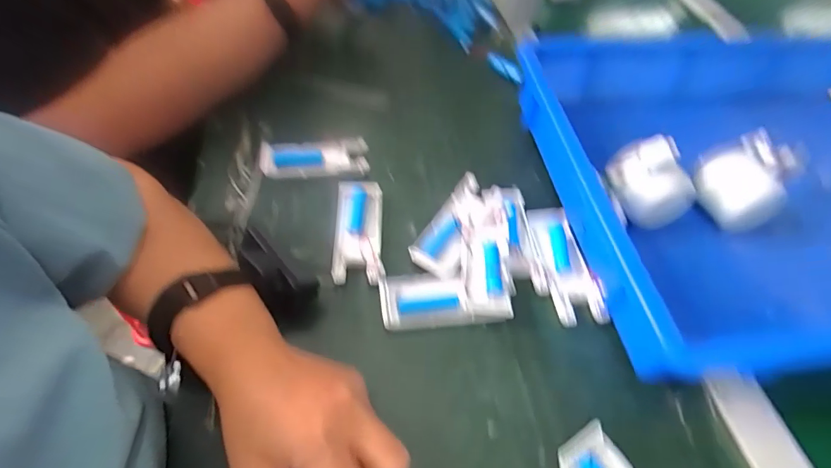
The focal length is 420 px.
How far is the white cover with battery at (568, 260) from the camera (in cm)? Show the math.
Edges: (542, 209), (598, 323)
Physical size ≈ 11.5 cm
Size in pixels = sqrt((598 - 542)^2 + (323 - 209)^2) = 127 px
Depth = focal length * physical size / size in pixels = 420 * 11.5 / 127 = 38.0 cm
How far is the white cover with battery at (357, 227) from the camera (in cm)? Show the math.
Edges: (370, 181), (370, 284)
Physical size ≈ 9.5 cm
Size in pixels = 284 - 181 = 103 px
Depth = focal length * physical size / size in pixels = 420 * 9.5 / 103 = 38.7 cm
